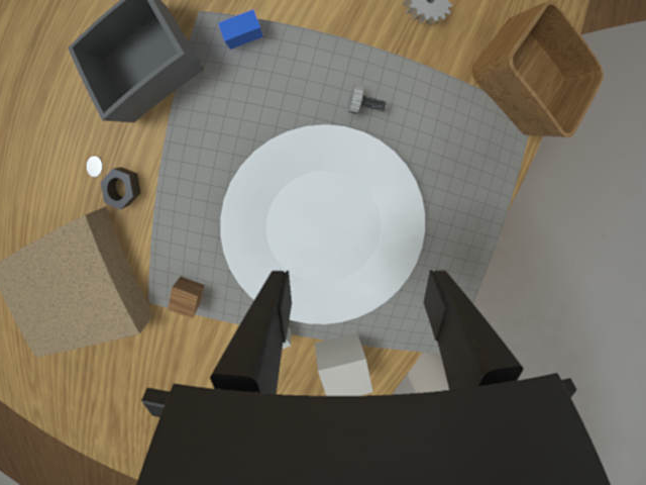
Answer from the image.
The image puts the block at (343, 367) at a depth of 33.2 cm.
From the gear at (428, 10) to the cube at (186, 297) it is 39.3 cm.
Of point (40, 332) and point (632, 295), the one with the larger depth is point (632, 295).
Along the camera's viewing axis, the bin at (131, 58) is 26.4 cm out.
Seen from the camera, the gear at (428, 10) lies at a depth of 26.2 cm.
The plate at (324, 221) has a depth from the camera of 33.4 cm.
